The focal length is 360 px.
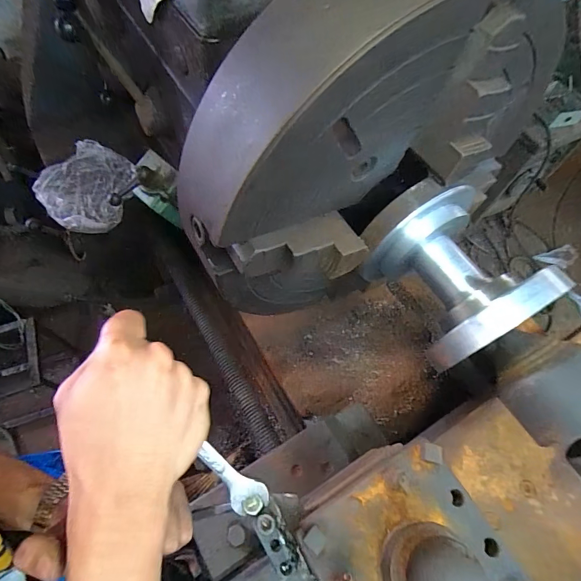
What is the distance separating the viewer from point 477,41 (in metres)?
0.32

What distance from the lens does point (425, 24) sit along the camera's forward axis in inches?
11.26

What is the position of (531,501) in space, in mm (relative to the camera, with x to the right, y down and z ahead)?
(301, 264, 465)

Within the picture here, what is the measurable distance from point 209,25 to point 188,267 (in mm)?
562

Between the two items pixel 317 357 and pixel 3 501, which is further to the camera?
pixel 317 357

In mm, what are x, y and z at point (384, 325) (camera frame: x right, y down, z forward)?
(202, 76, 794)

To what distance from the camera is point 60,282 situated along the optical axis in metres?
1.16

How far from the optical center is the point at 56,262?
111.5 centimetres

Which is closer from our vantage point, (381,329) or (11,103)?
(381,329)

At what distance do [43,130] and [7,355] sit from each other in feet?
2.10

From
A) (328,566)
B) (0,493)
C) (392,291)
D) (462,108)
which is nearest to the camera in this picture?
(328,566)

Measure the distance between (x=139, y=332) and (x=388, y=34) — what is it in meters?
0.28

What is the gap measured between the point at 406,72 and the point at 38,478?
481mm

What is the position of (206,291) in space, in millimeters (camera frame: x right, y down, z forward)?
(-206, 3, 886)

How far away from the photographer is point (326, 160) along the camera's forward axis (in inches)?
13.48

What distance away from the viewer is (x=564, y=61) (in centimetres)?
184.7

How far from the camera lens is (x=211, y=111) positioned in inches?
12.80

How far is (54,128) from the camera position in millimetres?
876

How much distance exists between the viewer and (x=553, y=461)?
1.598 feet

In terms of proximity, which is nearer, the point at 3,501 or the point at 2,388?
the point at 3,501

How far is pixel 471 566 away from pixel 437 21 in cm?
38.9

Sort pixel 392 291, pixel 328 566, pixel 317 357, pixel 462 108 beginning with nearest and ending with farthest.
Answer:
pixel 328 566
pixel 462 108
pixel 317 357
pixel 392 291

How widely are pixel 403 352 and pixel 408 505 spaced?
475 millimetres
